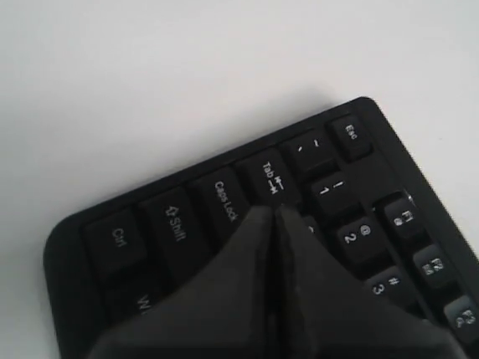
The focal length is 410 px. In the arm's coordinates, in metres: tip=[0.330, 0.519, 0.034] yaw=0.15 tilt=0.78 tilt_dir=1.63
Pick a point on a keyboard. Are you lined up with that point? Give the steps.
Keyboard: pixel (339, 166)
Going straight down, the gripper lands at: (257, 274)
Error right in the image ≈ 0.029 m
Error up in the image ≈ 0.039 m
Image right, in the arm's axes = (cos(yaw), sin(yaw)) = (cos(0.15), sin(0.15)) = (0.989, 0.149)
Image up, in the arm's axes = (-sin(yaw), cos(yaw)) = (-0.149, 0.989)
Move = error right × image right + error up × image up = 0.029 × (0.989, 0.149) + 0.039 × (-0.149, 0.989) = (0.023, 0.043) m
Target = tip + move = (0.330, 0.519) + (0.023, 0.043) = (0.353, 0.562) m
Length of the move = √(0.023² + 0.043²) = 0.049 m
Lined up (within 0.02 m)? 0.049 ≥ 0.02, so no
